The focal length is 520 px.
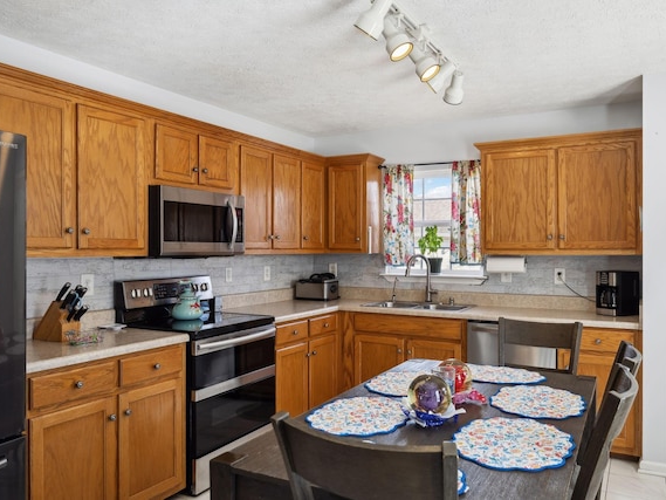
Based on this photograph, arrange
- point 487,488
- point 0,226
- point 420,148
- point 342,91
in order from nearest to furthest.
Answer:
point 487,488 < point 0,226 < point 342,91 < point 420,148

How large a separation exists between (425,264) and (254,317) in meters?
1.78

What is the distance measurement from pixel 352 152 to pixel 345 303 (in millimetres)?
1450

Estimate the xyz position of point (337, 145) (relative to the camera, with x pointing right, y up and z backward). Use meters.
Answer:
(0.05, 0.99, -4.93)

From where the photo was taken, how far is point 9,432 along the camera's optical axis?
193cm

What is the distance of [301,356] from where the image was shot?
3.79 meters

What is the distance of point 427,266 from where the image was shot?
4.33 metres

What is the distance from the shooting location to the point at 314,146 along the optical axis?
5042 millimetres

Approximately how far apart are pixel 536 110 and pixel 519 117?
0.53 feet

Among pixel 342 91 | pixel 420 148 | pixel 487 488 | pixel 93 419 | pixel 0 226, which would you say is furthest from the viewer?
pixel 420 148

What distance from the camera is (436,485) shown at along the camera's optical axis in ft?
2.97

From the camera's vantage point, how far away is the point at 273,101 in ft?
12.2

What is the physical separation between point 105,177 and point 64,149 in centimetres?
25

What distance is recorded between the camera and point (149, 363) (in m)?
2.61

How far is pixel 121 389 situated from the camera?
97.9 inches

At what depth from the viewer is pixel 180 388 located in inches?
110

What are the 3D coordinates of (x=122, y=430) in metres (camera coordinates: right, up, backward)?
(-1.01, -0.86, -2.50)

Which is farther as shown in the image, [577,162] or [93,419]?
[577,162]

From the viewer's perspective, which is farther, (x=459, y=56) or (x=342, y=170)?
(x=342, y=170)

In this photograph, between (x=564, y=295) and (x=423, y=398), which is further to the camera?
(x=564, y=295)

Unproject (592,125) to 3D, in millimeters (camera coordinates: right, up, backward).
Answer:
(1942, 927, -3846)

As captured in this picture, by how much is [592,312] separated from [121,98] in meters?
3.39

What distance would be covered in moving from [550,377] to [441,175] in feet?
8.73
